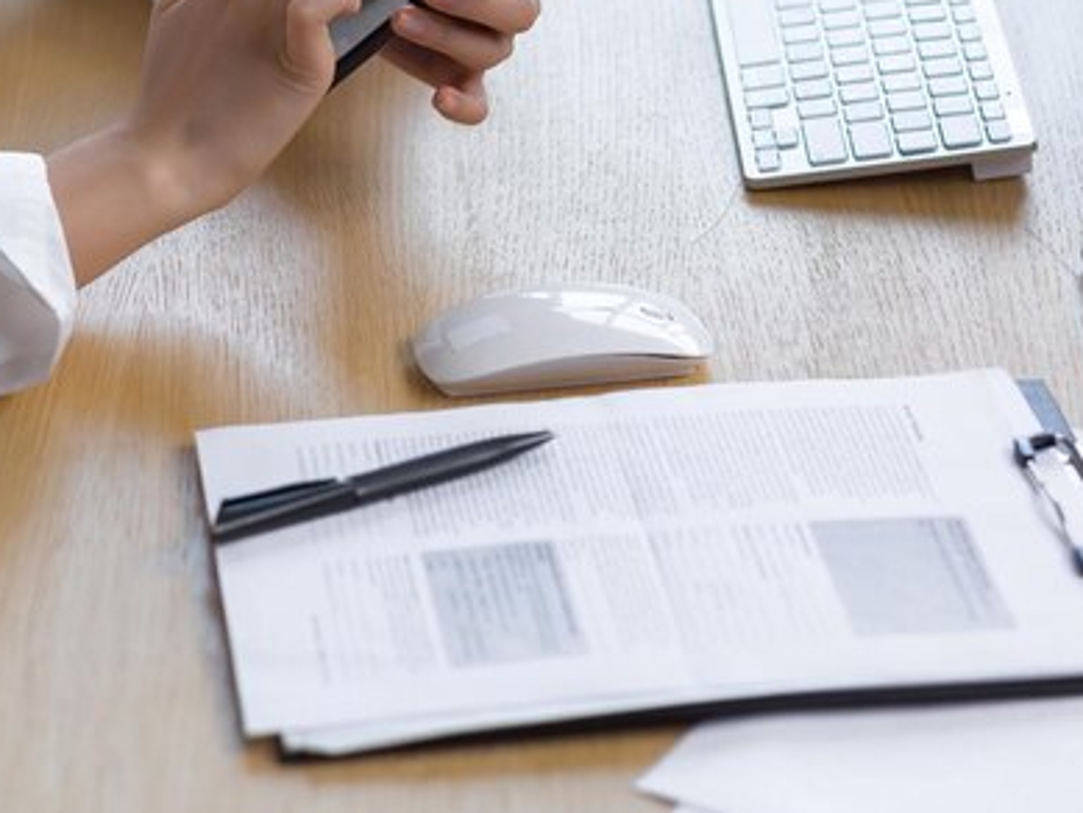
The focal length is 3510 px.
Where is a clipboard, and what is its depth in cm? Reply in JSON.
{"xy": [903, 697], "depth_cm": 118.2}
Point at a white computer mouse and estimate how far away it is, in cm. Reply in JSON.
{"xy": [560, 341], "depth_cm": 130.8}
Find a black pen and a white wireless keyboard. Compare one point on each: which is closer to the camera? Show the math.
Black pen: at (363, 485), depth ≈ 125.1 cm
White wireless keyboard: at (861, 40), depth ≈ 148.1 cm
Depths: 125.1 < 148.1
Closer to the camera: black pen
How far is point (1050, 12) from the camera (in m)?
1.526
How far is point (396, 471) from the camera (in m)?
1.258
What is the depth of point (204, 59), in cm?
136.9
